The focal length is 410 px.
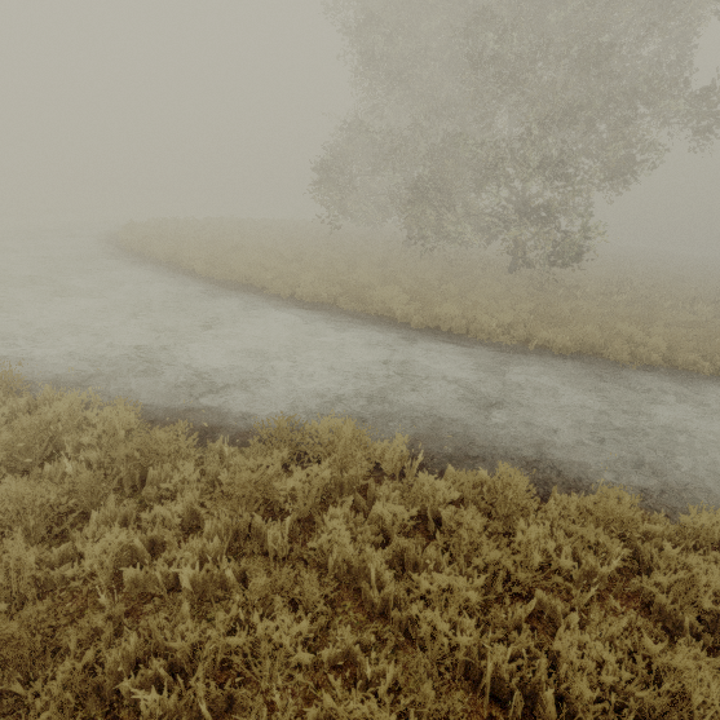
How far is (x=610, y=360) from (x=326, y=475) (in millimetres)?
9274

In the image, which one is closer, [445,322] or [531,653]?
[531,653]

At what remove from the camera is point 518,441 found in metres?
6.58

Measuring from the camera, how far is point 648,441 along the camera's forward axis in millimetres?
7048

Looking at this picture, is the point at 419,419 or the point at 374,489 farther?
the point at 419,419

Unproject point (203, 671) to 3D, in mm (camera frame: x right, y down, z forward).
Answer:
(-1023, 2038, 2751)

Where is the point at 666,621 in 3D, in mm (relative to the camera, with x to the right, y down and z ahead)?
(2779, 2364, 3779)

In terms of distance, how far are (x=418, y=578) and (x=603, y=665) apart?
1.48 m

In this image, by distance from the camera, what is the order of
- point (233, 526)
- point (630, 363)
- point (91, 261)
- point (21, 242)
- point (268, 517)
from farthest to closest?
1. point (21, 242)
2. point (91, 261)
3. point (630, 363)
4. point (268, 517)
5. point (233, 526)

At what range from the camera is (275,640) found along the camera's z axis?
2872mm

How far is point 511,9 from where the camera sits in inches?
526

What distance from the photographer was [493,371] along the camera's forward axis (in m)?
9.24

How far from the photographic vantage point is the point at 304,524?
446 cm

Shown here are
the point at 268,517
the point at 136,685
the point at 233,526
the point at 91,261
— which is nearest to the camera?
the point at 136,685

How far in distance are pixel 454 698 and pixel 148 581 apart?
256 centimetres

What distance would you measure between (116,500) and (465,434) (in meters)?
4.80

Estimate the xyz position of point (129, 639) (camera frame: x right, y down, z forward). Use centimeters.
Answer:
(-168, 204, 307)

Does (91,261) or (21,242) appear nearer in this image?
(91,261)

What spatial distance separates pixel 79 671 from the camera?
2.64 m

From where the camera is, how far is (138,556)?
3800 mm

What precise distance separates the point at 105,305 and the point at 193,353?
4.32 meters
